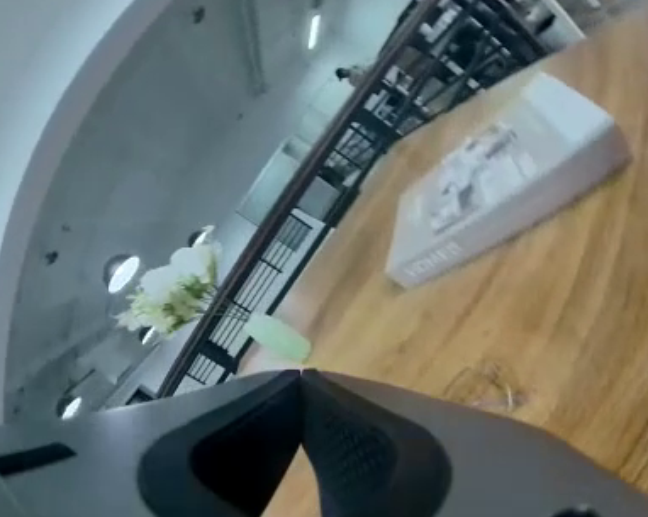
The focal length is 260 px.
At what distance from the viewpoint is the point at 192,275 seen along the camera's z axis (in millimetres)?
338

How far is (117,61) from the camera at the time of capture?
880 millimetres

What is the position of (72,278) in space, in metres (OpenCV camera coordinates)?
(-4.331, 0.398, 3.274)

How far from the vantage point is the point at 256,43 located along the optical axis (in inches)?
151.82

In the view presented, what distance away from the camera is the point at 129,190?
11.894 ft

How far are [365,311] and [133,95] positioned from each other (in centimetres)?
395.8

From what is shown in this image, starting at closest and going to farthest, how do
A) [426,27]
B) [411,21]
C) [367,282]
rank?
[367,282] < [411,21] < [426,27]

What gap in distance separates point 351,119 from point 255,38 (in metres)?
4.587

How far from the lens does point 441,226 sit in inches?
10.45

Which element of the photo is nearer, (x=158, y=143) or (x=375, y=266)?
(x=375, y=266)

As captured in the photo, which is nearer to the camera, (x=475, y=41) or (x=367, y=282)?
(x=367, y=282)

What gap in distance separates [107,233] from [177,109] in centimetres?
249.9

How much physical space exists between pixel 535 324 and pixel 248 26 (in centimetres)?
529.5

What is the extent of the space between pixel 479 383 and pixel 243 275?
39.26 inches

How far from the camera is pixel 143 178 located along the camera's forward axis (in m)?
3.780

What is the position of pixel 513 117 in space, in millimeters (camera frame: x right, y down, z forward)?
(217, -156, 237)

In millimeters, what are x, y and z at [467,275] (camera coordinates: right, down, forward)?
(145, 18, 246)

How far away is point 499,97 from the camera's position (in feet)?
1.190

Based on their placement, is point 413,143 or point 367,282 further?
point 413,143

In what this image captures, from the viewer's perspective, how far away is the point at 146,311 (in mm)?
308

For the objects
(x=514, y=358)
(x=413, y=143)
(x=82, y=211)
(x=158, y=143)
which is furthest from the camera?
(x=158, y=143)

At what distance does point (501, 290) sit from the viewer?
0.200m

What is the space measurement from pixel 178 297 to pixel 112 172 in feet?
13.745
